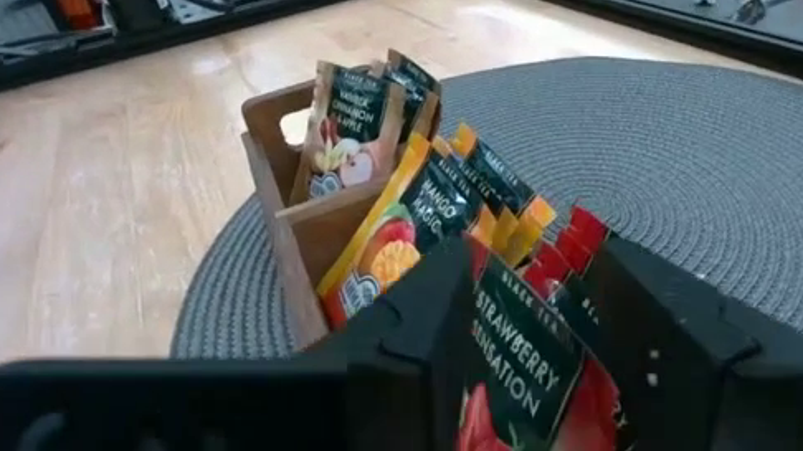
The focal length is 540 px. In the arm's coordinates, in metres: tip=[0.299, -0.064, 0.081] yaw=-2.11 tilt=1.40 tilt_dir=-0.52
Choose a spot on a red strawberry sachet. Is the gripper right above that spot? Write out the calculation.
Red strawberry sachet: pixel (513, 356)
Where the gripper would land: (542, 316)
Error right in the image ≈ -0.007 m
Error up in the image ≈ -0.005 m
Image right, in the arm's axes = (cos(yaw), sin(yaw)) = (cos(-2.11), sin(-2.11)) = (-0.513, -0.858)
Image up, in the arm's axes = (-sin(yaw), cos(yaw)) = (0.858, -0.513)
Move = error right * image right + error up * image up = -0.007 * (-0.513, -0.858) + (-0.005) * (0.858, -0.513) = (-0.001, 0.009) m
Goal = tip + move = (0.299, -0.064) + (-0.001, 0.009) = (0.298, -0.055) m
Distance to move = sqrt((-0.001)^2 + 0.009^2) = 0.009 m
Lined up (within 0.02 m)? 0.009 < 0.02, so yes
